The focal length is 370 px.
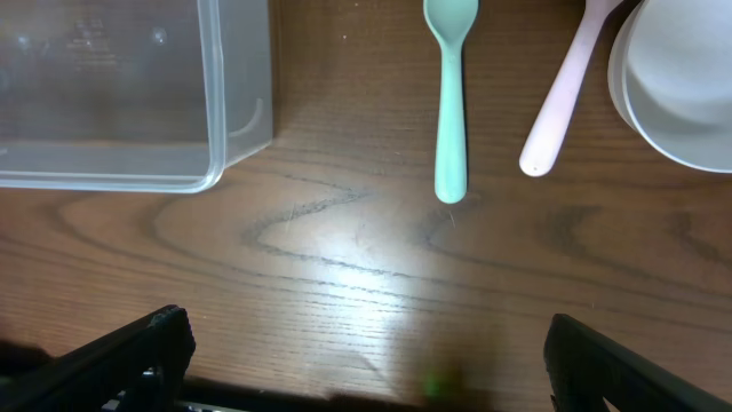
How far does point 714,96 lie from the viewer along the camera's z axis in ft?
0.729

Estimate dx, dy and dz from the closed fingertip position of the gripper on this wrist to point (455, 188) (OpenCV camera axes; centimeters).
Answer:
(6.5, -4.6, 16.3)

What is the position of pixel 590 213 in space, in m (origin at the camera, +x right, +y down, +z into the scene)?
(0.158, 0.006, 0.255)

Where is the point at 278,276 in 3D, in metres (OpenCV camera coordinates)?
(-0.070, 0.060, 0.311)

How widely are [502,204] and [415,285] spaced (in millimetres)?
91

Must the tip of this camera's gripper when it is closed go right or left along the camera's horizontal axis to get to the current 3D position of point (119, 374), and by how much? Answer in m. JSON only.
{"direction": "left", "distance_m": 0.046}

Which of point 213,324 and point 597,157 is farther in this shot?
point 213,324

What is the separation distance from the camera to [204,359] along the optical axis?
351mm

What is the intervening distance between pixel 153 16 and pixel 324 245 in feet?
0.687

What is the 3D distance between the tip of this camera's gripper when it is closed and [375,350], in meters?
0.239

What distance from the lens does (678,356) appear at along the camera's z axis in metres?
0.272

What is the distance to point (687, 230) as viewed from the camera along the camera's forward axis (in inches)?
9.74

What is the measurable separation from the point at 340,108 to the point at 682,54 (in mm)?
212

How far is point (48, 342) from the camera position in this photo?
0.380 meters

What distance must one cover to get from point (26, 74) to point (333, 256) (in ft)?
0.942

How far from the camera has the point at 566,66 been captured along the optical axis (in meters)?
0.229

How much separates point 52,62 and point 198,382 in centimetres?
30.7

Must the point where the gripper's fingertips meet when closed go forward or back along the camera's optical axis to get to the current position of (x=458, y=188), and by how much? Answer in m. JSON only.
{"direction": "forward", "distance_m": 0.164}

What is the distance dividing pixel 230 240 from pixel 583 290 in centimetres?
27.7

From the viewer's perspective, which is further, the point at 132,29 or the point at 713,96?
the point at 132,29

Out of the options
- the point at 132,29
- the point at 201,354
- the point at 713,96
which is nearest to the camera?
the point at 713,96

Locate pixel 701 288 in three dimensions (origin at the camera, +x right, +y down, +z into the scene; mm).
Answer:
(236, 59, 256)

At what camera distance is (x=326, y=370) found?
1.084ft

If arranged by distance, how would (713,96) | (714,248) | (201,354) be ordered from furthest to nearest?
(201,354) → (714,248) → (713,96)

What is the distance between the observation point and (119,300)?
1.141 feet

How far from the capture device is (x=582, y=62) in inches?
8.92

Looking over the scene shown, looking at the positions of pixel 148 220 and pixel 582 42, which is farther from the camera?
pixel 148 220
